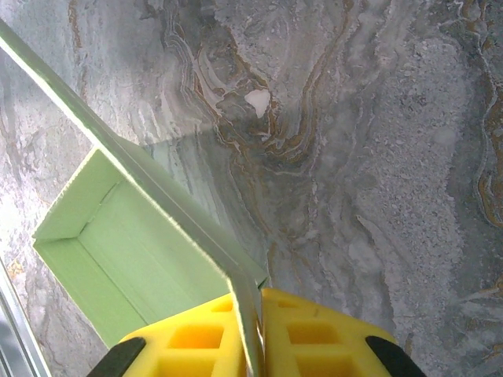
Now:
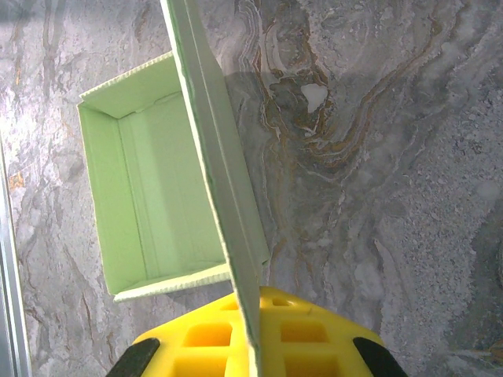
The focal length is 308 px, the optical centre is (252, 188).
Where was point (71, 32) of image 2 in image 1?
[23, 115]
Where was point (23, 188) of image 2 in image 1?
[22, 273]
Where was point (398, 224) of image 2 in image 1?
[374, 194]
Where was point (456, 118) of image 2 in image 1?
[393, 79]
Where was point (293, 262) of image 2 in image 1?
[289, 262]
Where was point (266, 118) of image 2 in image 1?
[222, 136]
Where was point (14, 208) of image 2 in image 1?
[20, 295]
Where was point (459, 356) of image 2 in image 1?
[471, 300]
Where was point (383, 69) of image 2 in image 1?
[313, 56]
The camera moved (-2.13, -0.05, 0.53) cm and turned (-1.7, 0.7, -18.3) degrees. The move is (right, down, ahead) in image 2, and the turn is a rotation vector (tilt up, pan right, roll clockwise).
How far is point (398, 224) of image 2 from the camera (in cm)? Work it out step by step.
Match in image 1: (374, 194)
Lens distortion: small
With the camera's turn undone = (374, 194) rotated by (1.7, -0.7, 18.3) degrees = (363, 222)
Parallax in x = 363 - 398 = -35 px
Pixels from centre = 363 - 252 = 111 px
Depth = (focal length · move right - pixels from centre · move ahead) / parallax = (308 · (-2.13) - 111 · 0.53) / (-35) = (-656.04 - 58.83) / (-35) = -714.87 / (-35) = 20.4 cm
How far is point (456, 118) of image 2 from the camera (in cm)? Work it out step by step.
Match in image 1: (393, 79)
Lens distortion: small
With the camera's turn undone = (393, 79) rotated by (1.7, -0.7, 18.3) degrees = (418, 119)
Parallax in x = 418 - 456 = -38 px
Pixels from centre = 418 - 252 = 166 px
Depth = (focal length · move right - pixels from centre · move ahead) / parallax = (308 · (-2.13) - 166 · 0.53) / (-38) = (-656.04 - 87.98) / (-38) = -744.02 / (-38) = 19.6 cm
